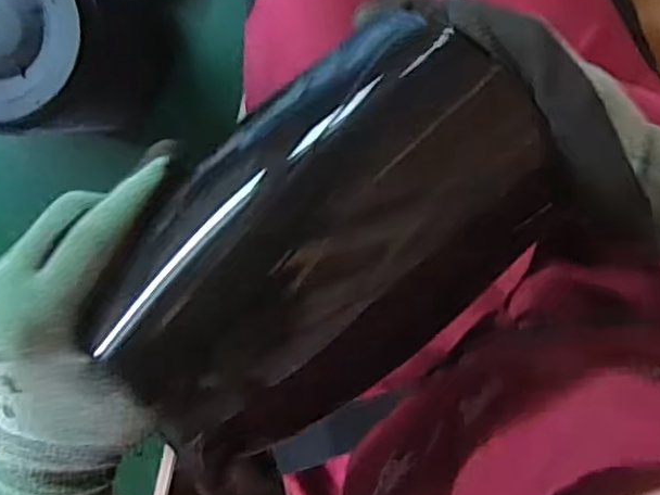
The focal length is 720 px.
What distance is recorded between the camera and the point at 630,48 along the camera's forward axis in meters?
0.49

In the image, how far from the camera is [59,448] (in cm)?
28.5

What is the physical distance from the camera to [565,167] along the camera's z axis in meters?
0.30

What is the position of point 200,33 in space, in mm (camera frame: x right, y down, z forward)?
(-111, -184, 599)

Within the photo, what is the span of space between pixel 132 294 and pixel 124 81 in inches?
13.06

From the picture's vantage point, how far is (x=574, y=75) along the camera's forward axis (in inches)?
11.30

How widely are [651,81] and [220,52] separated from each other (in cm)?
33.8

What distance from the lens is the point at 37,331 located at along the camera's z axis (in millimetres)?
263

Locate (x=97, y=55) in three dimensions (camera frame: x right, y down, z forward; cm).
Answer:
(-17.8, -14.7, 53.6)

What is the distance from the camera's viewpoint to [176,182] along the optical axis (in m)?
0.29

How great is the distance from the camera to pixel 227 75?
605 millimetres

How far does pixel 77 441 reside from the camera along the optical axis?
0.929 ft

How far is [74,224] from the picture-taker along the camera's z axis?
0.28 m

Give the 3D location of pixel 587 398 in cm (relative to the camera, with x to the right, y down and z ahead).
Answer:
(9.8, 5.7, 28.6)
